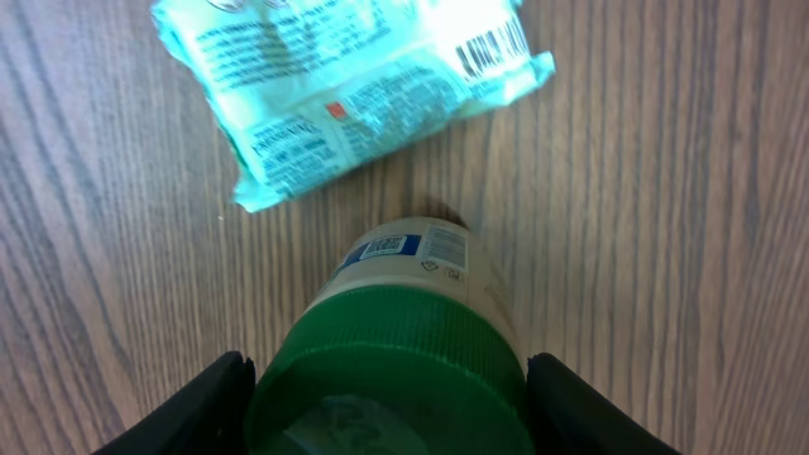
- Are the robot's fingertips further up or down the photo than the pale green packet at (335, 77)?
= down
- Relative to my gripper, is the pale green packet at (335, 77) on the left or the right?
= left
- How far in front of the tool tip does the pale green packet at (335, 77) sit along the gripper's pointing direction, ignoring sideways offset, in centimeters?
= 7.0
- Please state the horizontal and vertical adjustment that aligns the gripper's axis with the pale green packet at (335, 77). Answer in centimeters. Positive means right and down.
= [-2.2, -5.9]
